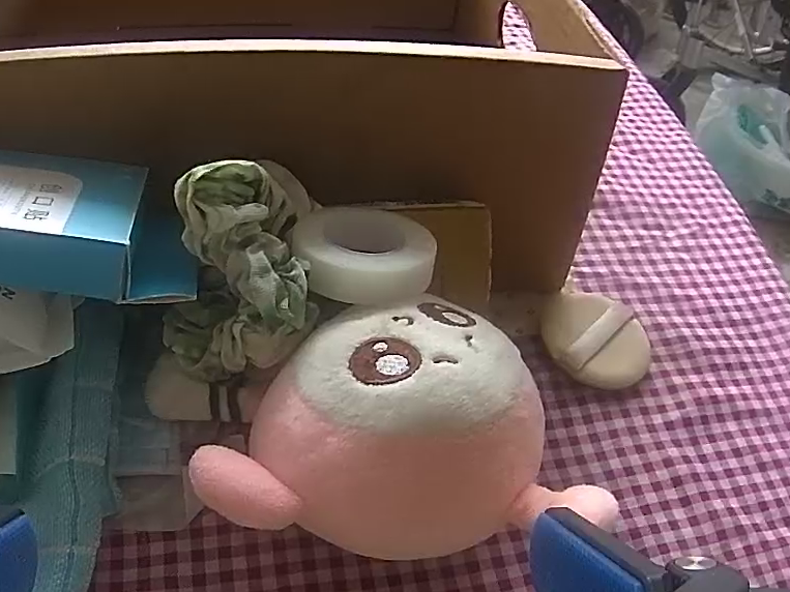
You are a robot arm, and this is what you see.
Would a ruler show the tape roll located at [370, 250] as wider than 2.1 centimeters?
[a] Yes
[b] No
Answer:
[a] Yes
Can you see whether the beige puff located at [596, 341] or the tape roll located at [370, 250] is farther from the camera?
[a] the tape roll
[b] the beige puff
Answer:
[b] the beige puff
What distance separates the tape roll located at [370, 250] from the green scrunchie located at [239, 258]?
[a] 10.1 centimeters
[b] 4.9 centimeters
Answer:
[b] 4.9 centimeters
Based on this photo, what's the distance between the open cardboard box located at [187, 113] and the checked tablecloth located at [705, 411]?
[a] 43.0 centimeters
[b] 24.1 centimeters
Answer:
[b] 24.1 centimeters
